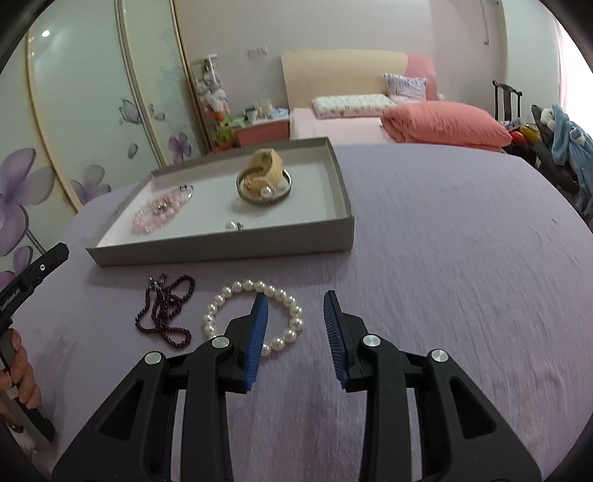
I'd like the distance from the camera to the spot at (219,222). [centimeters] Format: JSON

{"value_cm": 24.9}

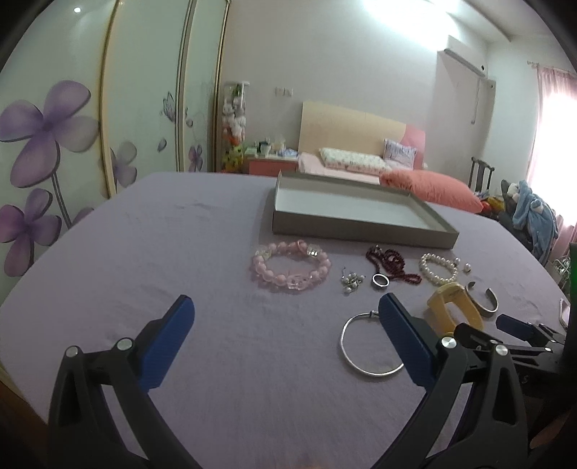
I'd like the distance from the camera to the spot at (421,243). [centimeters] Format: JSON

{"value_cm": 31.6}

